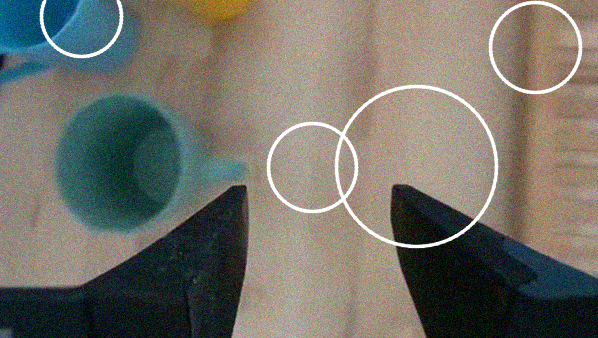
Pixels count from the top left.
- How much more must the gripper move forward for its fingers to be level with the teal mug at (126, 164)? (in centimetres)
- Approximately 19.6 centimeters.
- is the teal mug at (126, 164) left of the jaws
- Yes.
